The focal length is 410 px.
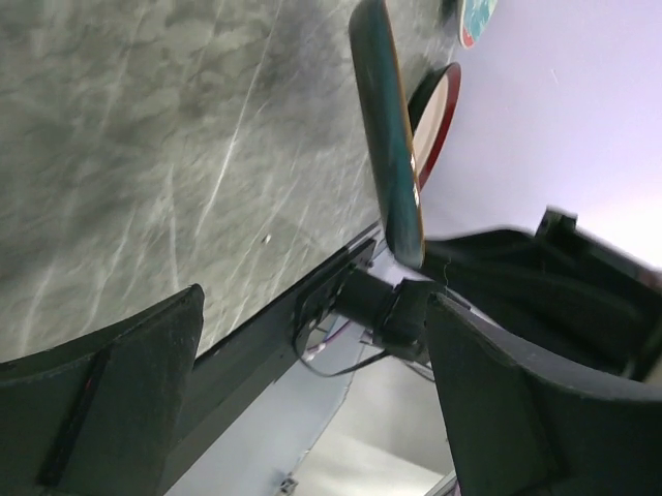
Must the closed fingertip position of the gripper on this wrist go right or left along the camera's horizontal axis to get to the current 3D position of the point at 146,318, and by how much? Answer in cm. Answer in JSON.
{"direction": "left", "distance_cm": 4.4}

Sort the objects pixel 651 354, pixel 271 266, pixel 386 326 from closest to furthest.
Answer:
pixel 651 354 → pixel 271 266 → pixel 386 326

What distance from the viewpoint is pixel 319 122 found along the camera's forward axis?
303 mm

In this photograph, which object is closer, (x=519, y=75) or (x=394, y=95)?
(x=394, y=95)

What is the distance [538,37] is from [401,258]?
0.534m

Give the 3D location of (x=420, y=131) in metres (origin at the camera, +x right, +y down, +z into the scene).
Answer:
(0.124, -0.163, 0.552)

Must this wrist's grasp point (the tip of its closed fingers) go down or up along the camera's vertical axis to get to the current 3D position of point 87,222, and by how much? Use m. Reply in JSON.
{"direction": "up", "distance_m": 0.029}

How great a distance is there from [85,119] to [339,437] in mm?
1165

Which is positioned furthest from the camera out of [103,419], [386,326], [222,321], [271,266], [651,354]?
[386,326]

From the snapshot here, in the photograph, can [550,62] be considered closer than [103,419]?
No

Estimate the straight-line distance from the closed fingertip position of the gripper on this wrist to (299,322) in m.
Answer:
0.285

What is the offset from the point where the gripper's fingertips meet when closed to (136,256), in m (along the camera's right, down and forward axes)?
(-0.088, -0.015, 0.047)

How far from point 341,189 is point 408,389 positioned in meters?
0.740

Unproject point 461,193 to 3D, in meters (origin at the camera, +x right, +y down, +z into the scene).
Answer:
(0.222, -0.096, 0.679)

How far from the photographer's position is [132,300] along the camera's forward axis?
207mm

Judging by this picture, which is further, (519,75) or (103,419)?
(519,75)

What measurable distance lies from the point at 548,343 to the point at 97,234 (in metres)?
0.217

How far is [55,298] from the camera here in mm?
166

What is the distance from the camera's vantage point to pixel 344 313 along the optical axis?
485 millimetres

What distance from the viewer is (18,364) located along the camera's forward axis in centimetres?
8.0

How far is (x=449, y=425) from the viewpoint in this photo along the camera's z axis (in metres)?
0.118

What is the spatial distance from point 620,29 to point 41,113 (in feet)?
2.130

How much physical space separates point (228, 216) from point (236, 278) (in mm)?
58

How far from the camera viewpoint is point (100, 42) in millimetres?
140

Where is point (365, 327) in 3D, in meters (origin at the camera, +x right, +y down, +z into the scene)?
(0.042, 0.090, 0.476)

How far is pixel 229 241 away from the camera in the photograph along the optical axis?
263mm

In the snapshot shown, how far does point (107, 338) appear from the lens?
3.74 inches
